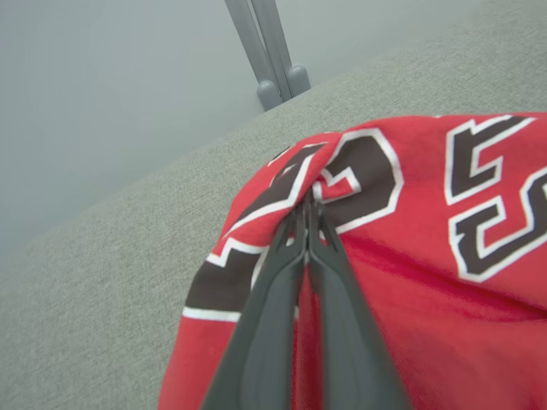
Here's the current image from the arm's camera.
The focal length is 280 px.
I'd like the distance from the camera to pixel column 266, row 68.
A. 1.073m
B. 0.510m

B. 0.510m

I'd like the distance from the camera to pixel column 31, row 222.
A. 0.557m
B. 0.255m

A. 0.557m

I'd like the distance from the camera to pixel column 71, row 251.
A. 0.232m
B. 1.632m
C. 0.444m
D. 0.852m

A. 0.232m

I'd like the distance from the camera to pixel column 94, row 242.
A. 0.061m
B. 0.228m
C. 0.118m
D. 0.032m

B. 0.228m

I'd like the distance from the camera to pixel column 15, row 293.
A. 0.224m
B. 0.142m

A. 0.224m

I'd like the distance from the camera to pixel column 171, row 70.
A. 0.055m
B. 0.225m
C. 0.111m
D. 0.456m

D. 0.456m

